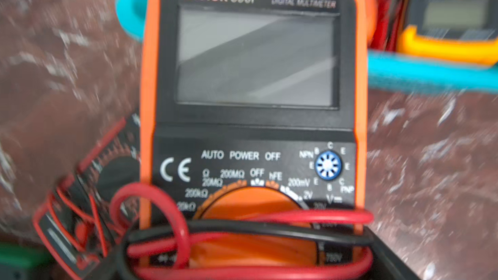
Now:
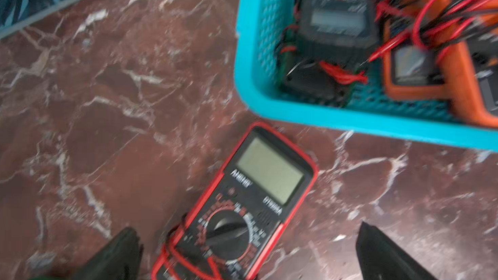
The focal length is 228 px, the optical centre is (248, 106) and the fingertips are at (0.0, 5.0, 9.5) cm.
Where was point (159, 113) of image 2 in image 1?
[82, 72]
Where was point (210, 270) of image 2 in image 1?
[91, 211]
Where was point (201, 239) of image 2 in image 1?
[92, 182]
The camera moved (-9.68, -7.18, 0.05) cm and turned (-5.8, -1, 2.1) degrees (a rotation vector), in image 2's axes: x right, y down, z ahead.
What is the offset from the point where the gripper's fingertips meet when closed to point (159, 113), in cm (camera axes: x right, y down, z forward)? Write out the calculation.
Same point in image 1: (82, 72)
Lens distortion: small
Without the rotation = (82, 72) rotated by (5.8, 1, -2.1) degrees = (83, 55)
Shift in x = 83 − 159 = -76 px
Pixels from centre = 83 − 248 = -165 px
Depth = (focal length × move right − pixels from centre × move ahead) ÷ shift = (228 × (-9.68) − (-165) × 0.05) ÷ (-76) = (-2207.04 − (-8.25)) ÷ (-76) = -2198.79 ÷ (-76) = 28.9 cm
Right of the camera = (x − centre x) × depth ÷ focal length = (159 − 248) × 28.9 ÷ 228 = -11.3 cm
Down from the camera = (y − centre y) × depth ÷ focal length = (113 − 106) × 28.9 ÷ 228 = 0.9 cm
From the fingertips = (right, down, depth) − fingertips = (-11.3, 0.9, 28.9) − (0.0, 5.0, 9.5) = (-11.3, -4.1, 19.4) cm
If I closed now, would that point be between the fingertips? no
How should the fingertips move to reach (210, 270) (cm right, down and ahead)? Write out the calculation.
Same point in image 1: (91, 211)
Lens distortion: small
Without the rotation = (91, 211) rotated by (5.8, 1, -2.1) degrees = (106, 188)
Shift in x = 106 − 210 = -104 px
Pixels from centre = 106 − 248 = -142 px
Depth = (focal length × move right − pixels from centre × move ahead) ÷ shift = (228 × (-9.68) − (-142) × 0.05) ÷ (-104) = (-2207.04 − (-7.1)) ÷ (-104) = -2199.94 ÷ (-104) = 21.2 cm
Right of the camera ≈ -3.6 cm
Down from the camera ≈ 14.3 cm
From the fingertips = (right, down, depth) − fingertips = (-3.6, 14.3, 21.2) − (0.0, 5.0, 9.5) = (-3.6, 9.3, 11.7) cm
If I closed now, would that point be between the fingertips? no
